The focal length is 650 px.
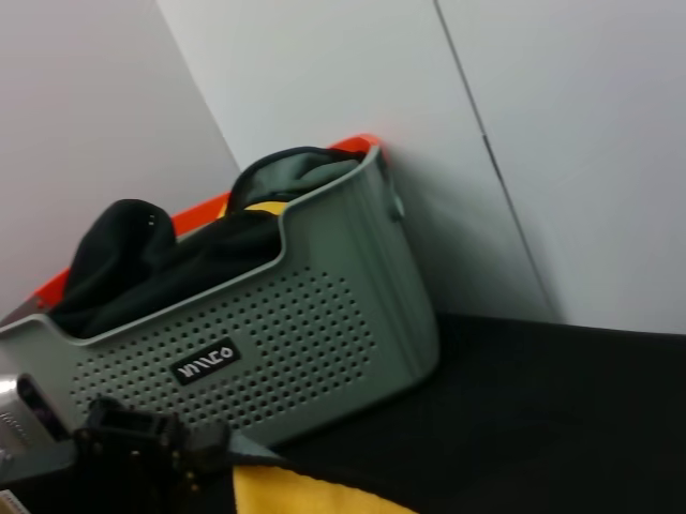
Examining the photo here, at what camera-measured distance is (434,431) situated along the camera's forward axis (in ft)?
1.637

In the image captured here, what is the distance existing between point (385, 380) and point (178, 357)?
0.169 metres

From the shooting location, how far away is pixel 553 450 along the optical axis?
43.1 centimetres

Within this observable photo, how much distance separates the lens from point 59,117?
0.748 metres

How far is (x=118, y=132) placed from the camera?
2.568 feet

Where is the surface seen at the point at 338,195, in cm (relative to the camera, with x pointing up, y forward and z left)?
(4.8, 48.6, 0.9)

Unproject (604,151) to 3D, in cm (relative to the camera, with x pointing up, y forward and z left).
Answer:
(8.0, 48.5, -18.8)

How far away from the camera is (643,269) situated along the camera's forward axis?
51.0cm

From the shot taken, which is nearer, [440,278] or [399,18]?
[399,18]

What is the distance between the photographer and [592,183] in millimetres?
506

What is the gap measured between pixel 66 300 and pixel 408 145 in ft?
1.115

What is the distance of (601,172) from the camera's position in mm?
495

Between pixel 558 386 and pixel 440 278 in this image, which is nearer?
pixel 558 386

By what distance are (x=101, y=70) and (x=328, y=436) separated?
0.513 meters

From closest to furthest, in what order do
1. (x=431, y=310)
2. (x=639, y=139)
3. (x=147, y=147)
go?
(x=639, y=139) → (x=431, y=310) → (x=147, y=147)

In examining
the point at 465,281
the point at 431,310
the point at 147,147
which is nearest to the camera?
the point at 431,310

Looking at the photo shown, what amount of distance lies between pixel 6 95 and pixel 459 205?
50.7cm

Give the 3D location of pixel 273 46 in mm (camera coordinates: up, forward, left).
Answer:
(230, 706, 82)

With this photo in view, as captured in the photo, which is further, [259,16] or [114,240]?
[259,16]

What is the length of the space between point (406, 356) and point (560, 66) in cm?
25.2

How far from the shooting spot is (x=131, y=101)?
0.790m

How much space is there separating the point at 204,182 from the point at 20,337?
0.370m

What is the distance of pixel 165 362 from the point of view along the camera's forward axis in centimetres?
52.2
